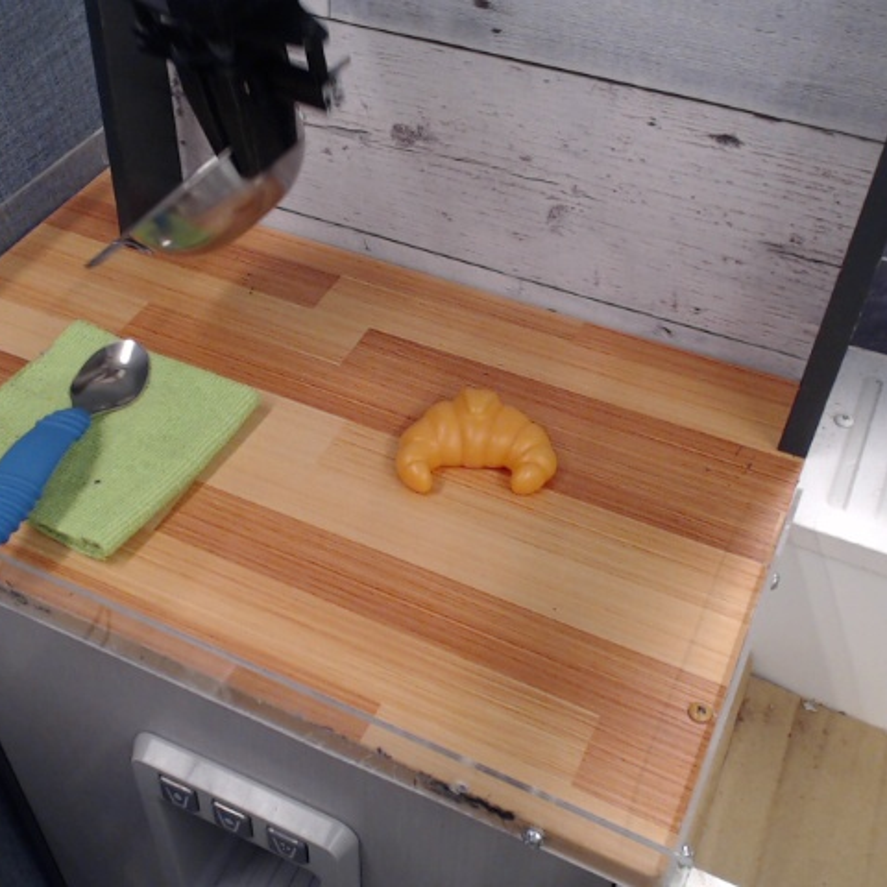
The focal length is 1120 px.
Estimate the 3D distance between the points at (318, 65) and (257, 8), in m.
0.030
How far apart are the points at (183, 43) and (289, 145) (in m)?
0.054
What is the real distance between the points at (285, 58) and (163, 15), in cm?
6.6
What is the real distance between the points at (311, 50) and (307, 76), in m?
0.012
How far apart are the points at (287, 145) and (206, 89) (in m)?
0.037
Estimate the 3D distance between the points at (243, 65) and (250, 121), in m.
0.023
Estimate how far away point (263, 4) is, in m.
0.385
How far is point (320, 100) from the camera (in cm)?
38.7
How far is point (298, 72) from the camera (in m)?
0.387
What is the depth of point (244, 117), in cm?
40.9
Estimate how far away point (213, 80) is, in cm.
42.0
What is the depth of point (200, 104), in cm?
42.5
